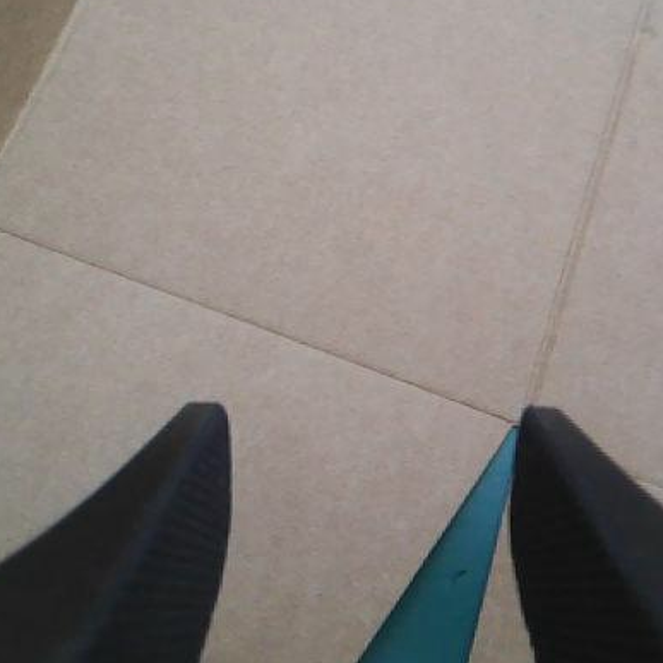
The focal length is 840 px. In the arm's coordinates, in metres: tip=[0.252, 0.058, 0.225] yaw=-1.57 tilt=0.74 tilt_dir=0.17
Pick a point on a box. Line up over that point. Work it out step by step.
Box: at (331, 129)
Going straight down, the gripper lands at: (429, 517)
Gap right in the picture ≈ -0.033 m
Gap up in the picture ≈ 0.129 m
Picture right, in the arm's axes = (cos(yaw), sin(yaw)) = (cos(-1.57), sin(-1.57)) = (0.001, -1.000)
Picture up, in the arm's axes = (-sin(yaw), cos(yaw)) = (1.000, 0.001)
Move = gap right × picture right + gap up × picture up = -0.033 × (0.001, -1.000) + 0.129 × (1.000, 0.001) = (0.129, 0.033) m
New position = tip + move = (0.252, 0.058) + (0.129, 0.033) = (0.381, 0.091) m
Length of the move = √(0.129² + 0.033²) = 0.133 m
Lined up to begin with (within 0.02 m)? 0.133 ≥ 0.02, so no
